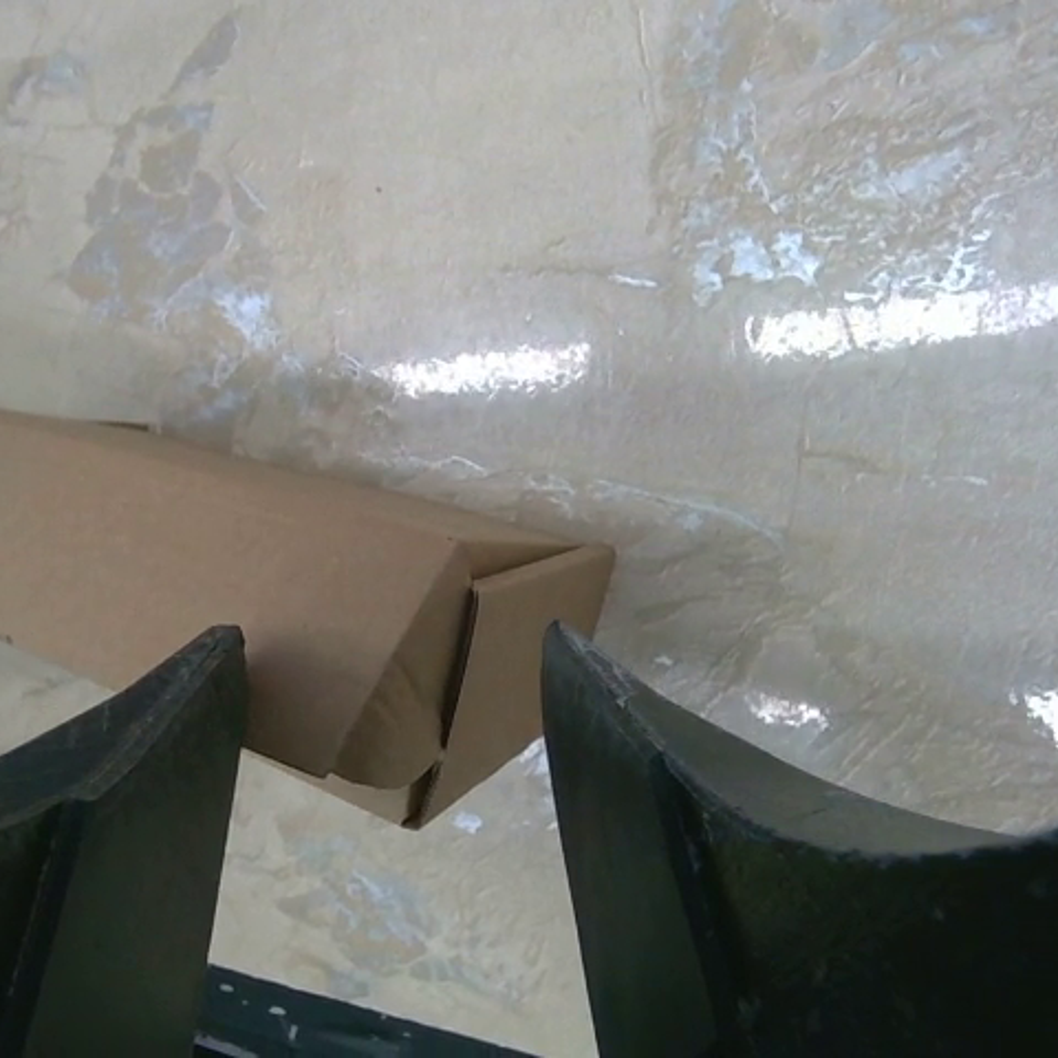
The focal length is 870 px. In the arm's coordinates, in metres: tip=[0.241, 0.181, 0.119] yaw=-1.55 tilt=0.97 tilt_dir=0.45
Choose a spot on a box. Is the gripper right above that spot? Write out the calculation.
Box: pixel (87, 541)
Where the gripper would land: (392, 646)
Gap right in the picture: about -0.077 m
Gap up in the picture: about 0.017 m
Picture right, in the arm's axes = (cos(yaw), sin(yaw)) = (cos(-1.55), sin(-1.55)) = (0.021, -1.000)
Picture up, in the arm's axes = (-sin(yaw), cos(yaw)) = (1.000, 0.021)
Move = gap right * picture right + gap up * picture up = -0.077 * (0.021, -1.000) + 0.017 * (1.000, 0.021) = (0.015, 0.077) m
Goal = tip + move = (0.241, 0.181) + (0.015, 0.077) = (0.256, 0.258) m
Distance to move = sqrt(0.015^2 + 0.077^2) = 0.078 m
Lined up (within 0.02 m)? 0.078 >= 0.02, so no
